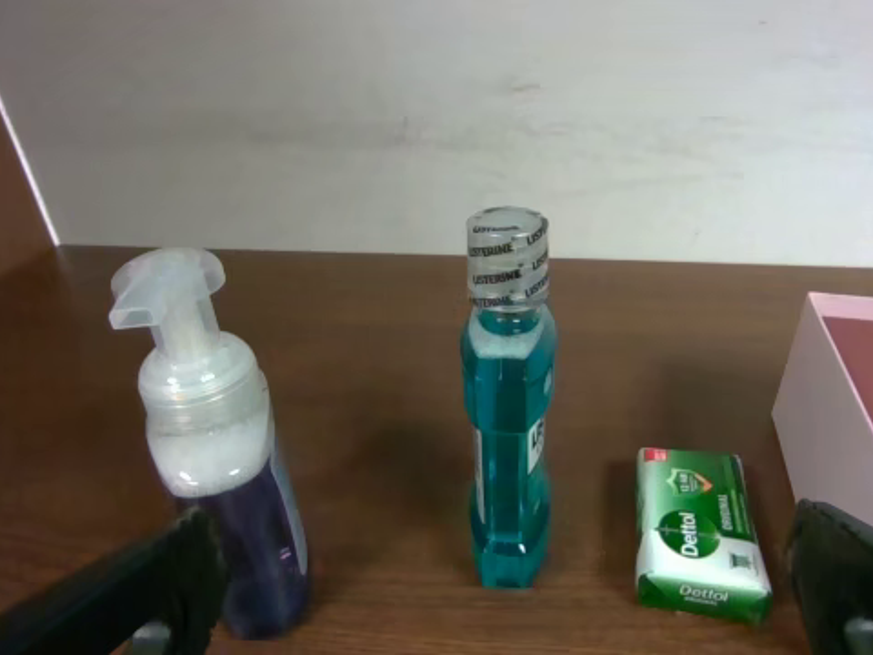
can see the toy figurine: NO
the purple foam pump bottle observed depth: 21.3 centimeters
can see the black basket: NO
the blue mouthwash bottle - width: 3.4 centimeters
pixel of the green soap packet: (701,534)
